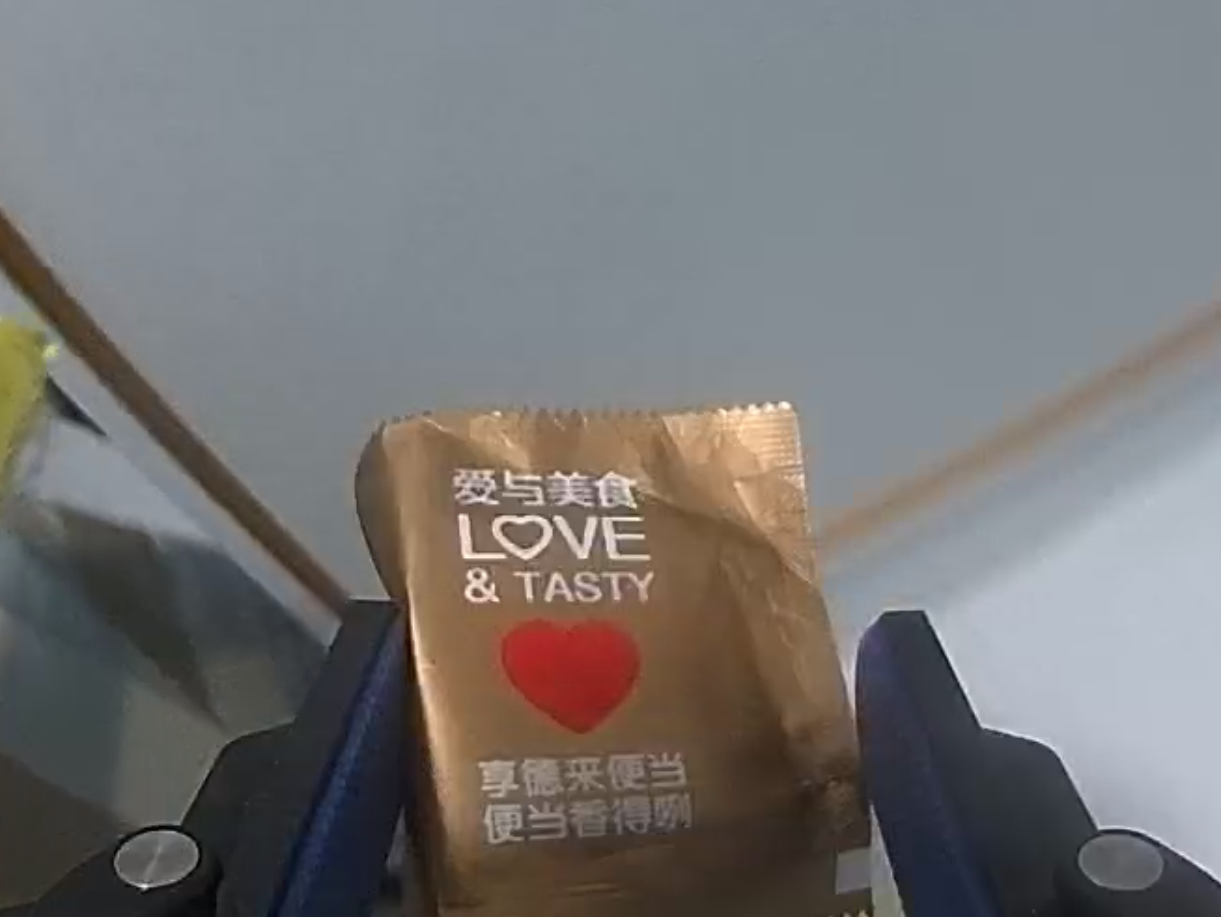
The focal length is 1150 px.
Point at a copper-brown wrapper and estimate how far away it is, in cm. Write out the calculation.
Pixel: (630, 680)
Edge pixels: (419, 703), (831, 636)
Apparent size = sqrt((831 - 419)^2 + (703 - 636)^2) = 417 px
True size ≈ 4.4 cm
Depth = focal length * true size / apparent size = 1150 * 4.4 / 417 = 12.1 cm
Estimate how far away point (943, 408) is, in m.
0.564
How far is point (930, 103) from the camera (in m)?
0.440
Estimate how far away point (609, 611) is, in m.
0.120
